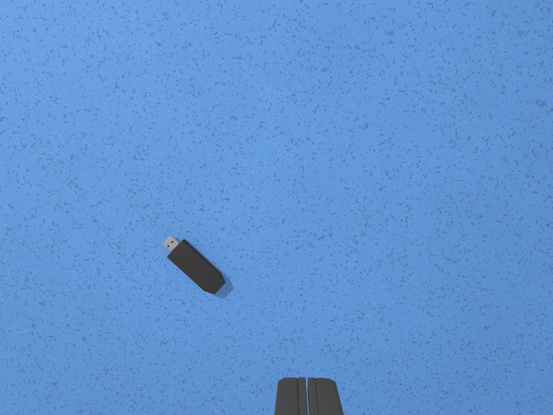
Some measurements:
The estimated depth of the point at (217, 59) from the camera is 0.219 m.
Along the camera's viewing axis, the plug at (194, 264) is 0.231 m out.
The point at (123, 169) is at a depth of 0.229 m.
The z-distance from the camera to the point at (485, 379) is 0.245 m.
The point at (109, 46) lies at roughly 0.219 m from the camera.
